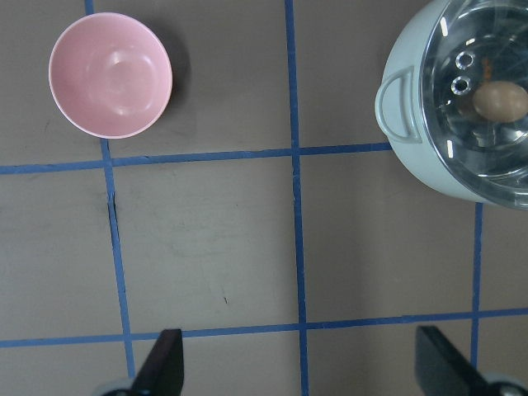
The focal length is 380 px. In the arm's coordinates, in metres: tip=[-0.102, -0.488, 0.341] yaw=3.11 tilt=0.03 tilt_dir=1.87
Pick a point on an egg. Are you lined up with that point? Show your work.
Egg: at (499, 101)
Where the gripper would land: (272, 207)
Offset right in the picture ≈ 0.247 m
Offset up in the picture ≈ 0.126 m
Picture right, in the arm's axes = (cos(yaw), sin(yaw)) = (cos(3.11), sin(3.11)) = (-1.000, 0.032)
Picture up, in the arm's axes = (-sin(yaw), cos(yaw)) = (-0.032, -1.000)
Move = offset right × picture right + offset up × picture up = 0.247 × (-1.000, 0.032) + 0.126 × (-0.032, -1.000) = (-0.251, -0.118) m
Goal = tip + move = (-0.102, -0.488) + (-0.251, -0.118) = (-0.353, -0.606) m
Distance to move = √((-0.251)² + (-0.118)²) = 0.277 m
Lined up (within 0.02 m)? 0.277 ≥ 0.02, so no
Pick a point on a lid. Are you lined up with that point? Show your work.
Lid: at (473, 96)
Where the gripper would land: (272, 207)
Offset right in the picture ≈ 0.229 m
Offset up in the picture ≈ 0.132 m
Picture right, in the arm's axes = (cos(yaw), sin(yaw)) = (cos(3.11), sin(3.11)) = (-1.000, 0.032)
Picture up, in the arm's axes = (-sin(yaw), cos(yaw)) = (-0.032, -1.000)
Move = offset right × picture right + offset up × picture up = 0.229 × (-1.000, 0.032) + 0.132 × (-0.032, -1.000) = (-0.233, -0.125) m
Goal = tip + move = (-0.102, -0.488) + (-0.233, -0.125) = (-0.335, -0.613) m
Distance to move = √((-0.233)² + (-0.125)²) = 0.264 m
Lined up (within 0.02 m)? 0.264 ≥ 0.02, so no
